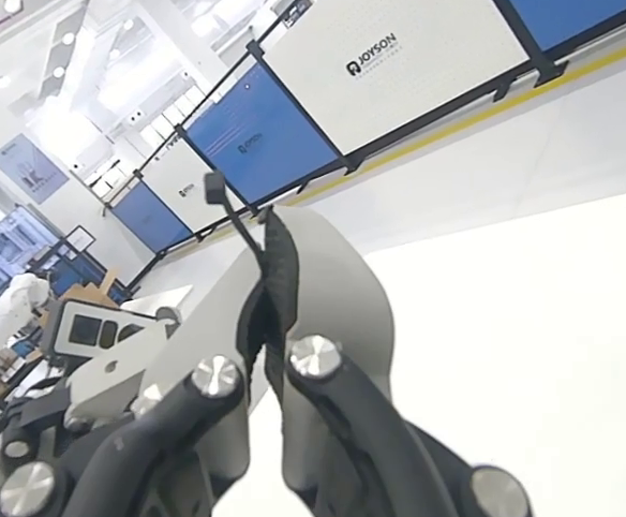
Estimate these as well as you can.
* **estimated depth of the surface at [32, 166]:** 509 centimetres
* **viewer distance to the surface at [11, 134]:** 511 centimetres
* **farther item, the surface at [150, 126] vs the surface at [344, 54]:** The surface at [150, 126]
